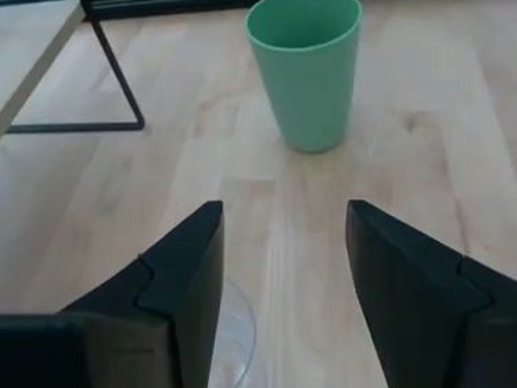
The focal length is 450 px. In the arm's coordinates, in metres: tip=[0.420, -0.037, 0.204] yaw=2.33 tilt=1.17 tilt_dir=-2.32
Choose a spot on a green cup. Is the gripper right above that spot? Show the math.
Green cup: pixel (305, 67)
Going straight down, the gripper lands: below the picture
Error right in the picture ≈ 0.017 m
Error up in the picture ≈ 0.197 m
Picture right, in the arm's axes = (cos(yaw), sin(yaw)) = (cos(2.33), sin(2.33)) = (-0.688, 0.725)
Picture up, in the arm's axes = (-sin(yaw), cos(yaw)) = (-0.725, -0.688)
Move = error right * picture right + error up * picture up = 0.017 * (-0.688, 0.725) + 0.197 * (-0.725, -0.688) = (-0.155, -0.123) m
Goal = tip + move = (0.420, -0.037) + (-0.155, -0.123) = (0.265, -0.160) m
Distance to move = sqrt((-0.155)^2 + (-0.123)^2) = 0.198 m
Lined up (within 0.02 m)? 0.198 >= 0.02, so no
